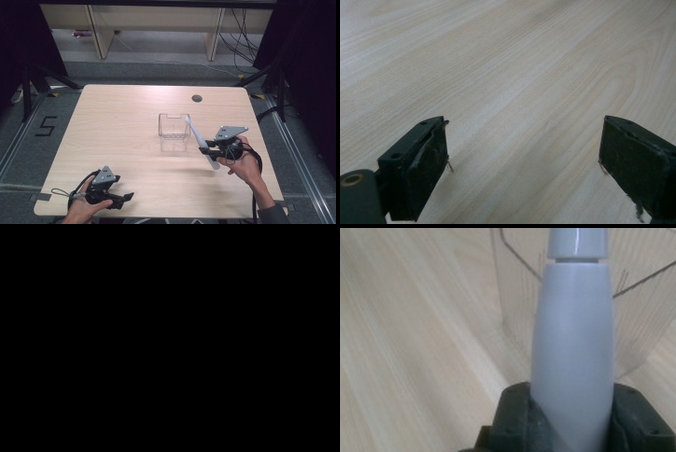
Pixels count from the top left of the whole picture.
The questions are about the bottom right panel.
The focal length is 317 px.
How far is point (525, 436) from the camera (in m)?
0.08
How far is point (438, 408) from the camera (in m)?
0.22
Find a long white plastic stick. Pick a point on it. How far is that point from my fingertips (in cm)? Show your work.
Where the fingertips would meet: pixel (563, 404), depth ~ 11.2 cm
Long white plastic stick: pixel (570, 379), depth ~ 8.5 cm
Forward = object depth - fingertip depth = 8.5 - 11.2 = -2.7 cm
Right of the fingertips ~ 0.0 cm
Down from the fingertips ~ -0.8 cm
Distance = sqrt(forward**2 + right**2 + down**2) = sqrt((-2.7)**2 + 0.0**2 + (-0.8)**2) = 2.8 cm
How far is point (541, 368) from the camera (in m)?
0.09
